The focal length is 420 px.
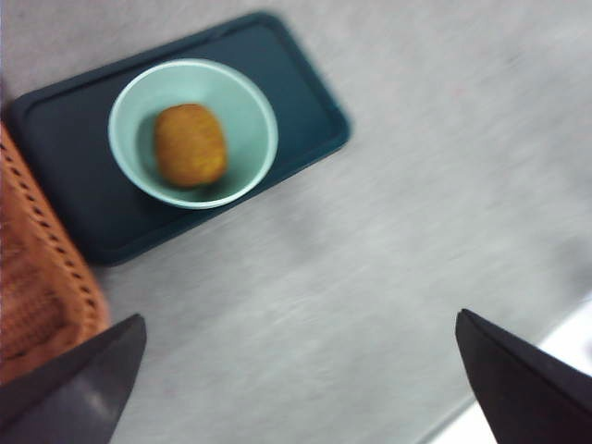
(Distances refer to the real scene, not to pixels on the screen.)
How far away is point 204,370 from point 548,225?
36.9 centimetres

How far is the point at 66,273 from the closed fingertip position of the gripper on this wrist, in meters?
0.21

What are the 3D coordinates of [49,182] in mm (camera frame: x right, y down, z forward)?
(-202, -32, 336)

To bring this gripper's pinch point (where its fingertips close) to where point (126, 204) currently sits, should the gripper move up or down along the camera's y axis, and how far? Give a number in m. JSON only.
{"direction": "up", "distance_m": 0.044}

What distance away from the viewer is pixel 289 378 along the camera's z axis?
0.34m

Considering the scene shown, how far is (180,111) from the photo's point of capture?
1.120ft

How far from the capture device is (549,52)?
516 mm

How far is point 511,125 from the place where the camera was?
0.47 metres

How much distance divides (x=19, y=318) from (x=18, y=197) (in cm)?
9.3

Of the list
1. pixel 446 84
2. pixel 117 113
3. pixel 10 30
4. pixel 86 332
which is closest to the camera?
pixel 86 332

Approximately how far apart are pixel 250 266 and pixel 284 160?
10.6cm

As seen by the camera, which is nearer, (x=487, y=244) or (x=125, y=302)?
(x=125, y=302)

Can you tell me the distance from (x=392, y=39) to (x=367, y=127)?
0.389 ft

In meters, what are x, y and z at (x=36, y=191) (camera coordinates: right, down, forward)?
(-0.177, -0.020, 0.280)

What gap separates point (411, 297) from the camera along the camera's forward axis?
38.6 centimetres

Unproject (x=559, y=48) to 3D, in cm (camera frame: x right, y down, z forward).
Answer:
(31.7, -21.6, 52.2)

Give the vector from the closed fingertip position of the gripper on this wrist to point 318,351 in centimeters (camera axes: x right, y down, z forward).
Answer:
(1.2, 8.0, 23.1)

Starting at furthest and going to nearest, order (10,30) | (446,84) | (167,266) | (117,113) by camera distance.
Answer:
1. (446,84)
2. (10,30)
3. (167,266)
4. (117,113)

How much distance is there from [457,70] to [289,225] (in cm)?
27.2

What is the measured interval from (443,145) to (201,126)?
25.2cm

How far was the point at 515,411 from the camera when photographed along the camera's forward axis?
0.306ft

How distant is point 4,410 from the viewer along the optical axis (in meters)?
0.07

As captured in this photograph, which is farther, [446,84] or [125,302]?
[446,84]

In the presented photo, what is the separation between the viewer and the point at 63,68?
1.228 ft

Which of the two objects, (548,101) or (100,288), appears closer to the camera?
(100,288)

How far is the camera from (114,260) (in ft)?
1.09

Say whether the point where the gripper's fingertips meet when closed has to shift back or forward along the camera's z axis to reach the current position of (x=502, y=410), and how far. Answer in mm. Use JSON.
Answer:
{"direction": "back", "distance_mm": 25}
